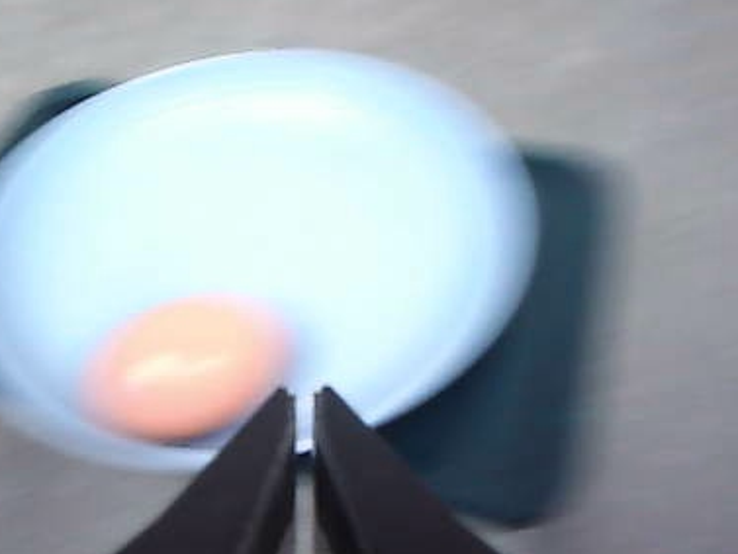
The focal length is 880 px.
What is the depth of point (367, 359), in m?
0.310
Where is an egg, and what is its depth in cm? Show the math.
Position in the image: (186, 369)
Edge pixels: (158, 305), (208, 431)
Apparent span = sqrt((208 - 158)**2 + (431 - 305)**2) = 136 px
Actual span ~ 4.3 cm
Depth = focal length * actual span / apparent span = 880 * 4.3 / 136 = 27.8 cm
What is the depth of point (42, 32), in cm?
48.8
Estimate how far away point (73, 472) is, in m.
0.296
